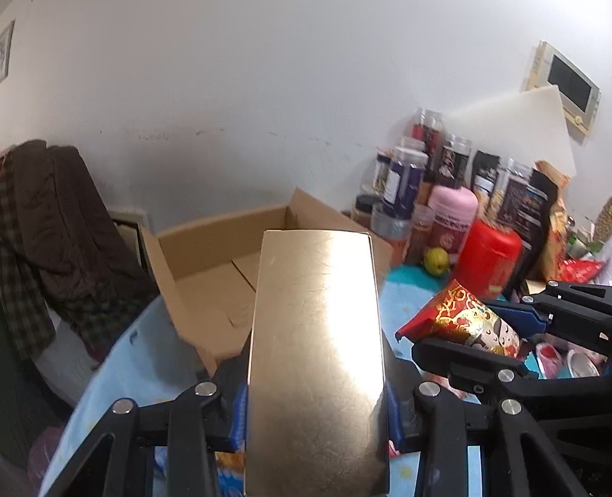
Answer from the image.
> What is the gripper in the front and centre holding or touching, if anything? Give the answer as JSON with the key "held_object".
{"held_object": "shiny gold box"}
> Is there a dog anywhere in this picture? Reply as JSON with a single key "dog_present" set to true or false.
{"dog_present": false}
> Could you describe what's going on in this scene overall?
Black robot grippers are working over a table with a light blue covering, set against a plain pale wall. An open cardboard box sits on the table, with a cluster of jars, bottles and packets to the right. Dark clothing hangs on the left side of the room.
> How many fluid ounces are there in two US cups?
Two US cups equal 16 US fluid ounces.
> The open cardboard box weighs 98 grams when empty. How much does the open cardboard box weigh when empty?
98 grams
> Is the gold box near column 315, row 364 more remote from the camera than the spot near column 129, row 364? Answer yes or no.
no
